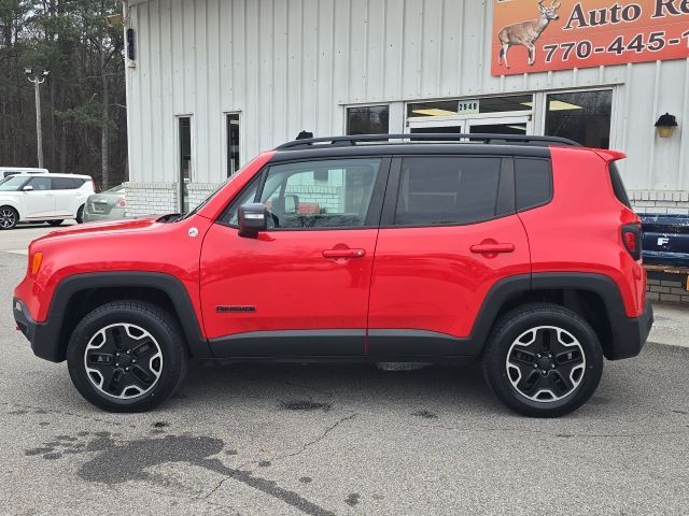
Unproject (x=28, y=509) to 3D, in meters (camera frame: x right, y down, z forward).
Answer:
(-1.44, 1.14, 2.87)

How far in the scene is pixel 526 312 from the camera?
3955 mm

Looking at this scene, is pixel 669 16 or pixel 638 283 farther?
pixel 669 16

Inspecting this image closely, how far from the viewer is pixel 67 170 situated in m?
50.3

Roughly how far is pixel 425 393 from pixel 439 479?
4.33 ft

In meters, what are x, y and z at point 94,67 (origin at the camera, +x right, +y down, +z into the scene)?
(-19.38, -14.80, 48.78)

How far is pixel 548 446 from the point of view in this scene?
3.59 meters

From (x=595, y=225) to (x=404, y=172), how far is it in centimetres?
123

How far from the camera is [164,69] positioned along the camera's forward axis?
41.2 feet

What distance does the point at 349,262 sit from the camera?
391 cm

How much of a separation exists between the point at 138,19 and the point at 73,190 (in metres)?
7.64

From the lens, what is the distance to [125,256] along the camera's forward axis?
3947mm

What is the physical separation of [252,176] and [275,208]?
0.26 m

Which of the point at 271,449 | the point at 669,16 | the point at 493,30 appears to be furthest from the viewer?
the point at 493,30

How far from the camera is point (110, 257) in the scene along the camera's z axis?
3.95 meters

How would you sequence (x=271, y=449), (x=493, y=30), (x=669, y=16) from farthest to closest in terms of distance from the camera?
(x=493, y=30) → (x=669, y=16) → (x=271, y=449)

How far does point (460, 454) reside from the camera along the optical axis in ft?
11.4

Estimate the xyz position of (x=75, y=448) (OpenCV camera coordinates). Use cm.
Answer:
(-150, 107, 352)

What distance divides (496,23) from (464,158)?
5.54 metres

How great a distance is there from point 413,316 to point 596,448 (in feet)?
4.21

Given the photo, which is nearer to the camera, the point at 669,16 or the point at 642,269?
the point at 642,269

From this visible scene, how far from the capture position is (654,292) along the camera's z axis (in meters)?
7.71
